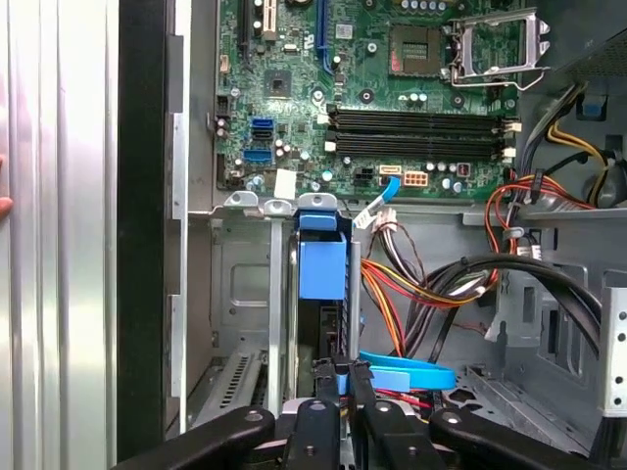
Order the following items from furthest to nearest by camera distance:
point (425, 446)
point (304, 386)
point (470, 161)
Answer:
point (470, 161) > point (304, 386) > point (425, 446)

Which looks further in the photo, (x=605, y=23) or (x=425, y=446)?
(x=605, y=23)

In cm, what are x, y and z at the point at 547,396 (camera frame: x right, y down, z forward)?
(16.6, 11.1, 27.1)

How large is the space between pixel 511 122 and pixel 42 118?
0.38m

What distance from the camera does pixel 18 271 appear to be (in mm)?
325

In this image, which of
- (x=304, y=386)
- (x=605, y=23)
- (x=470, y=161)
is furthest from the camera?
(x=470, y=161)

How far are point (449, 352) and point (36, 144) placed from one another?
0.39m

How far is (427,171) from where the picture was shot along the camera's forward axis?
1.019ft

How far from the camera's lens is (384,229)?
0.31 meters

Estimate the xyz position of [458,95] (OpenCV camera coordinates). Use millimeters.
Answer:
(117, -116, 311)

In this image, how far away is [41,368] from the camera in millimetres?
328

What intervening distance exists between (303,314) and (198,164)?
14.3cm

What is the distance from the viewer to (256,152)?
12.02 inches

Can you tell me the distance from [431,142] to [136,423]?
0.27m

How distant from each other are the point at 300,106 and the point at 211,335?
19.9 centimetres

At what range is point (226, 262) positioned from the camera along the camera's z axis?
1.069ft

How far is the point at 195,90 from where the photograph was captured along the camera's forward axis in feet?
0.83

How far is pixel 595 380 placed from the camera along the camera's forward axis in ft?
0.74

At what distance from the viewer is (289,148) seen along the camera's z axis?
301mm

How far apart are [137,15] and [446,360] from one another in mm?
324

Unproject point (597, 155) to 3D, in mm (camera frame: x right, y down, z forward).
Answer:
(198, -59, 267)

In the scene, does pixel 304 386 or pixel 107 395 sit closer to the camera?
pixel 304 386

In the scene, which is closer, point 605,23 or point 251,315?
point 605,23
